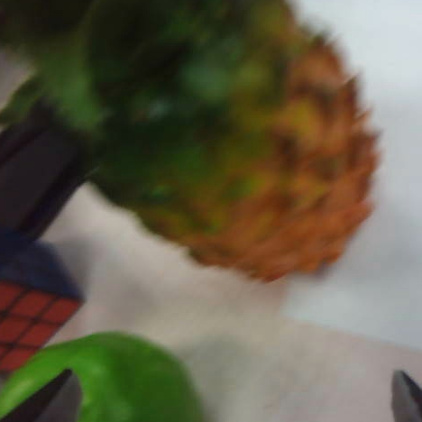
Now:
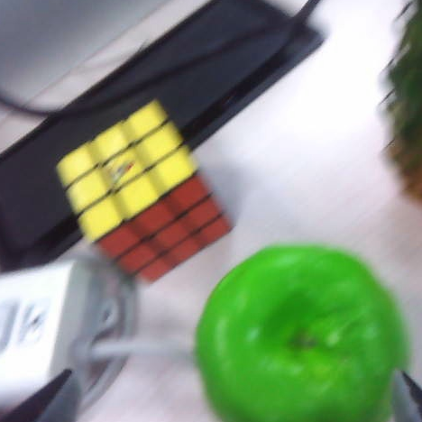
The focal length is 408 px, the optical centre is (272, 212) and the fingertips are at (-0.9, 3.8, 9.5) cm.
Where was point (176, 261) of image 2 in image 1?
[33, 346]
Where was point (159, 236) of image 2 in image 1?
out of view
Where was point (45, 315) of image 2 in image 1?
out of view
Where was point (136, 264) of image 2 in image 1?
out of view
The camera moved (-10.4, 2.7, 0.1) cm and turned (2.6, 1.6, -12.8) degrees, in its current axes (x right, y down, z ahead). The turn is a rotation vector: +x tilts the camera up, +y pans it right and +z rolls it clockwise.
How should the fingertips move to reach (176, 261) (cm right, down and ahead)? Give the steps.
In image 1: (33, 346)
Lens distortion: small
With the camera's turn undone = (33, 346) rotated by (-2.6, -1.6, 12.8) degrees = (-13, 310)
Shift in x = -13 − 176 = -189 px
Pixels from centre = -13 − 272 = -285 px
Depth = (focal length × move right − pixels from centre × move ahead) / shift = (408 × (-10.4) − (-285) × 0.1) / (-189) = (-4243.2 − (-28.5)) / (-189) = -4214.7 / (-189) = 22.3 cm
Right of the camera = (x − centre x) × depth / focal length = (176 − 272) × 22.3 / 408 = -5.2 cm
Down from the camera = (y − centre y) × depth / focal length = (261 − 212) × 22.3 / 408 = 2.7 cm
From the fingertips = (right, down, depth) − fingertips = (-5.2, 2.7, 22.3) − (-0.9, 3.8, 9.5) = (-4.3, -1.1, 12.8) cm
Would closing now pinch that exact spot? no
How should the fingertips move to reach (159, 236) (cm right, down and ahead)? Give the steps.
In image 1: out of view, so can't triangulate
Depth by eye ≈ 20.0 cm
Right of the camera = (x − centre x) × depth / focal length = (159 − 272) × 20.0 / 408 = -5.5 cm
Down from the camera = (y − centre y) × depth / focal length = (236 − 212) × 20.0 / 408 = 1.2 cm
From the fingertips = (right, down, depth) − fingertips = (-5.5, 1.2, 20.0) − (-0.9, 3.8, 9.5) = (-4.6, -2.6, 10.5) cm
Would closing now pinch that exact spot? no
